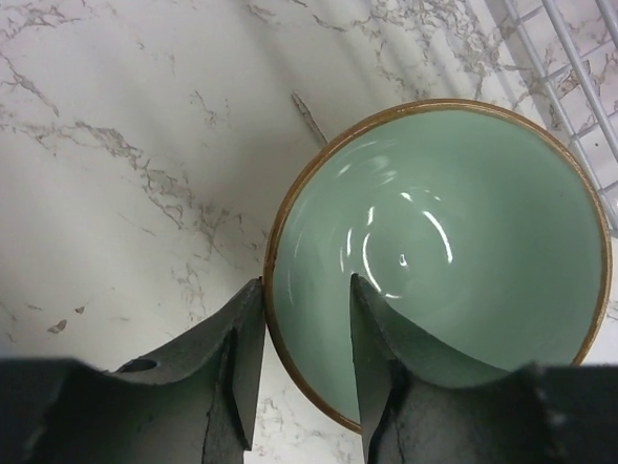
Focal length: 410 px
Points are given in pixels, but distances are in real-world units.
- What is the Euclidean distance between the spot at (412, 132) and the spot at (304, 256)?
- 5.7 cm.
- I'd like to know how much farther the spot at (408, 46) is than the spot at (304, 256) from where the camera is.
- 5.6 cm.
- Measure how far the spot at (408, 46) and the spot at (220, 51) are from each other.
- 9.3 cm.
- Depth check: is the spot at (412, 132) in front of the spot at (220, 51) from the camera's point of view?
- Yes.
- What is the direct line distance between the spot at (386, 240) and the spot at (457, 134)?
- 5.4 cm.
